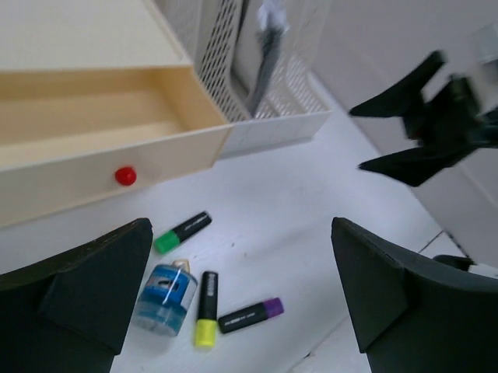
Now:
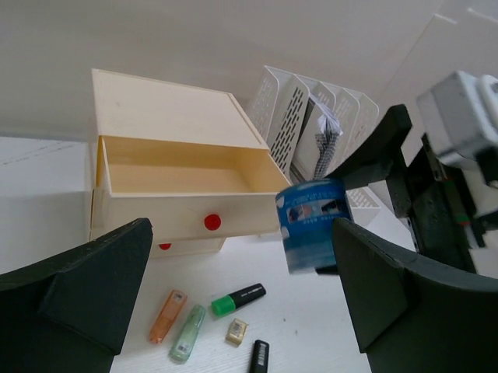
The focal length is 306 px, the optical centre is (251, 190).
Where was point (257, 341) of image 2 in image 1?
[205, 273]
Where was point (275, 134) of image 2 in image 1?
[210, 28]
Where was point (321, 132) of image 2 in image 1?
[262, 29]
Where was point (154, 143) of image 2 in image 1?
[20, 74]
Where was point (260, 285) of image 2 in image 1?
[204, 214]
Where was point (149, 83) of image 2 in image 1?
out of view
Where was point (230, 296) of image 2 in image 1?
[173, 231]
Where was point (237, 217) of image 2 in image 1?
[158, 164]
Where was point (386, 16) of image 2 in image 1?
out of view
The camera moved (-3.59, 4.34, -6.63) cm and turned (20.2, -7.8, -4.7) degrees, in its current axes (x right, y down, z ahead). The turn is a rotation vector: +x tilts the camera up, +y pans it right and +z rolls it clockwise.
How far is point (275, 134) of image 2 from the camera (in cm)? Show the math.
Same point in image 1: (210, 28)
Lens distortion: small
With the camera's turn undone = (210, 28) rotated by (-20.2, 7.8, 4.7) degrees = (262, 148)
Disparity in y = 148 − 134 = 14 px
Pixels from centre = 148 − 190 = -42 px
Depth = (focal length × move down − pixels from centre × move ahead) / disparity = (306 × 4.34 − (-42) × (-6.63)) / 14 = (1328.04 − 278.46) / 14 = 1049.58 / 14 = 75.0 cm
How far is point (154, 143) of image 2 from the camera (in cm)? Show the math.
Same point in image 1: (20, 74)
Lens distortion: small
With the camera's turn undone = (20, 74) rotated by (-20.2, 7.8, 4.7) degrees = (97, 178)
Disparity in x = 97 − 154 = -57 px
Pixels from centre = 97 − 251 = -154 px
Depth = (focal length × move right − pixels from centre × move ahead) / disparity = (306 × (-3.59) − (-154) × (-6.63)) / (-57) = (-1098.54 − 1021.02) / (-57) = -2119.56 / (-57) = 37.2 cm
